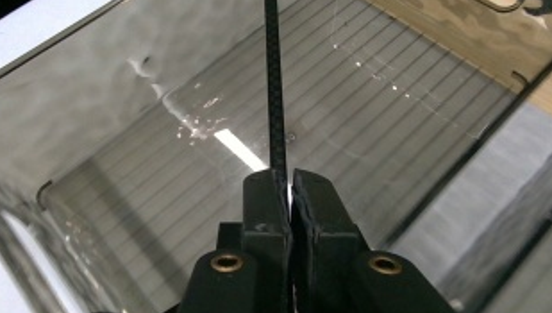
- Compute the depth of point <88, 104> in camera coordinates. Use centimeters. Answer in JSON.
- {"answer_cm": 19.8}
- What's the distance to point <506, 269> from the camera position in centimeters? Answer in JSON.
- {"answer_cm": 19.1}
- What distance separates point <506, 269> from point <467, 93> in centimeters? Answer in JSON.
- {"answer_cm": 10.2}
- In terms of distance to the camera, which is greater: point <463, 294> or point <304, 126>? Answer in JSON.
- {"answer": "point <304, 126>"}
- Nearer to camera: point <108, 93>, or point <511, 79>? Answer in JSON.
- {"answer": "point <108, 93>"}
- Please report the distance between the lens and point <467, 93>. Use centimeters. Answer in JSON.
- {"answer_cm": 23.9}
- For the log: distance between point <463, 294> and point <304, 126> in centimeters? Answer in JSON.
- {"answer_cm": 11.7}
